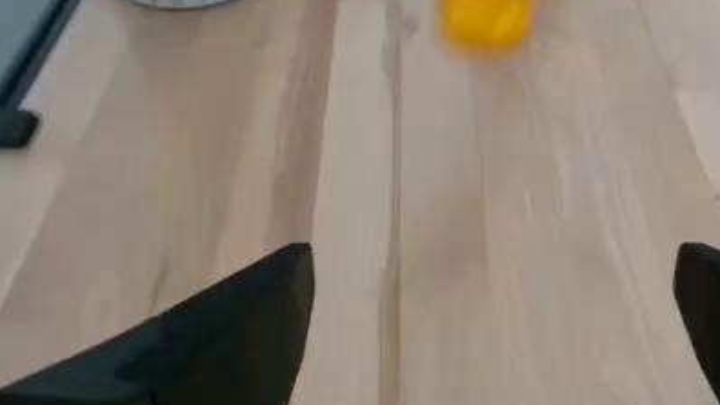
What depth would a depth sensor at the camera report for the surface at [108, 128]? Around 14.4 inches
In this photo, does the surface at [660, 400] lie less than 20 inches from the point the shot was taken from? Yes
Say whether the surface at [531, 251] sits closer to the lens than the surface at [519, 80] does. Yes
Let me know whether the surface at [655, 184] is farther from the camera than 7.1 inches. Yes
